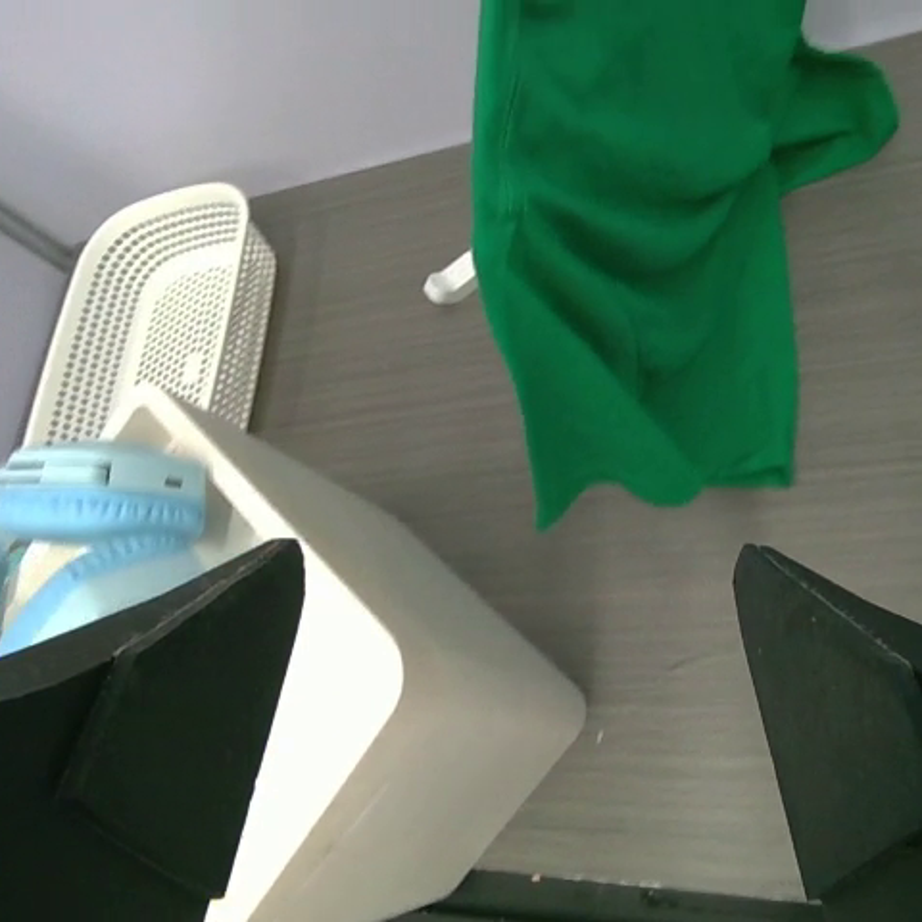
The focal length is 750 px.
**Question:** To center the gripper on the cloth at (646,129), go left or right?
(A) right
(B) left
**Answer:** A

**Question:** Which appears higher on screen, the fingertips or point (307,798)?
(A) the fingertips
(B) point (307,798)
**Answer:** A

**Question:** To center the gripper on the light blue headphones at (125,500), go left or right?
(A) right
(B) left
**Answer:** B

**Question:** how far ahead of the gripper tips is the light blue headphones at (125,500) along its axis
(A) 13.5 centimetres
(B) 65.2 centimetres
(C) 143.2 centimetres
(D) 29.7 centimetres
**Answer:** A

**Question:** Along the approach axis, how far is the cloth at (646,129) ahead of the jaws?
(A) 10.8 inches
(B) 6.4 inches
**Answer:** A

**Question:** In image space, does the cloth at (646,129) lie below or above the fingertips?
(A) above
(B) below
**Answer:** A

